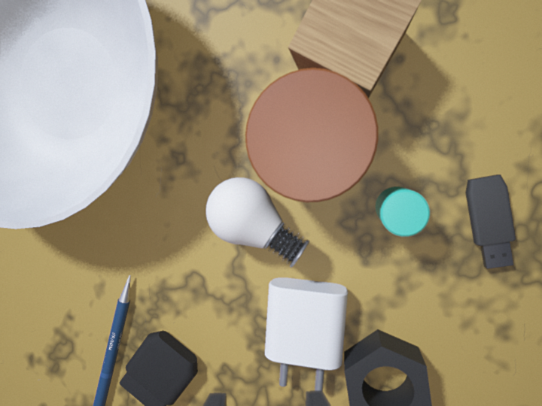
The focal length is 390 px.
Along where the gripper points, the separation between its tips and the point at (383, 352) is 7cm.
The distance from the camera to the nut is 18cm.
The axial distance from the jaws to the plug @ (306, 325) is 8cm.
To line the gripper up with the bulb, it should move 1cm to the left and 3cm up.
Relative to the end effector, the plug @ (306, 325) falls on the right.
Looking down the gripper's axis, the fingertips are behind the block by 8cm.
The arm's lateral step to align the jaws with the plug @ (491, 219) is 11cm to the right.
